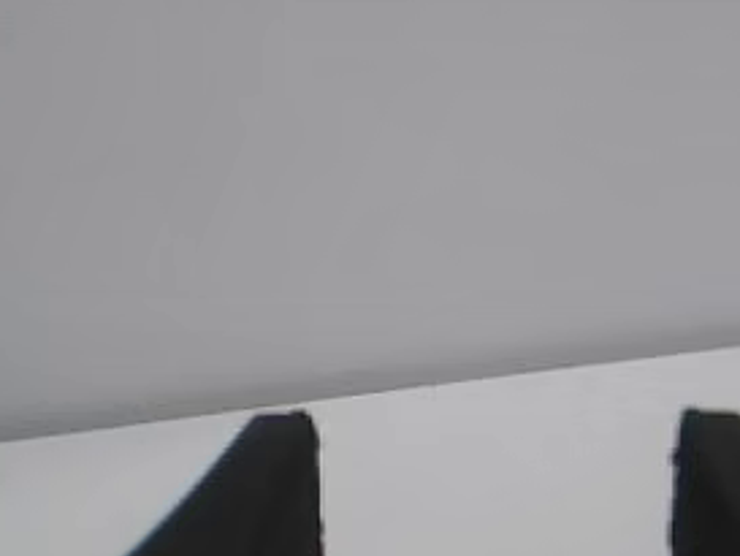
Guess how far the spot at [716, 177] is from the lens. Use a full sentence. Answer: The range from the camera to the spot at [716, 177] is 44.2 centimeters.
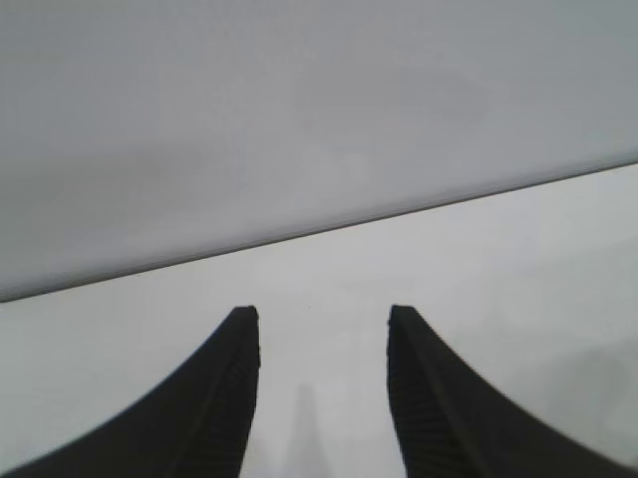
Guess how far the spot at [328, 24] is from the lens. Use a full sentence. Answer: The range from the camera to the spot at [328, 24] is 21.0 centimeters.
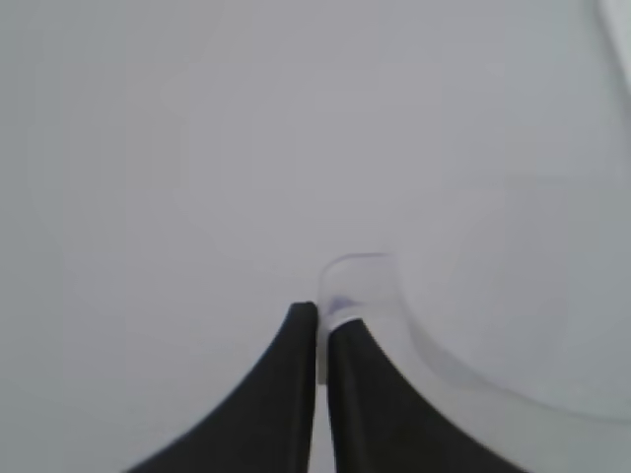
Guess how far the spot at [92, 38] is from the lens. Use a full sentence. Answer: The range from the camera to the spot at [92, 38] is 35.3 centimeters.
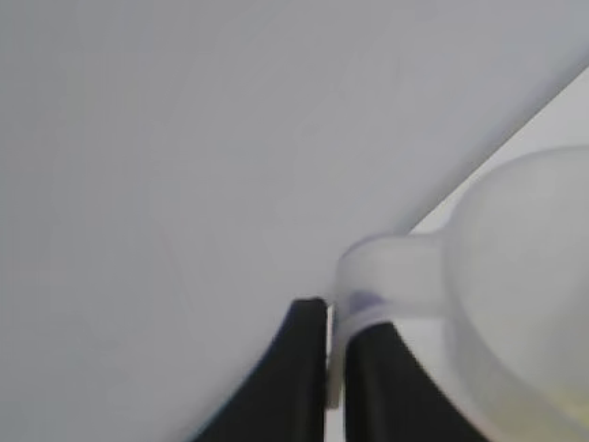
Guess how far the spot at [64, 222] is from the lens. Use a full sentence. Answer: The range from the camera to the spot at [64, 222] is 32.5 centimeters.
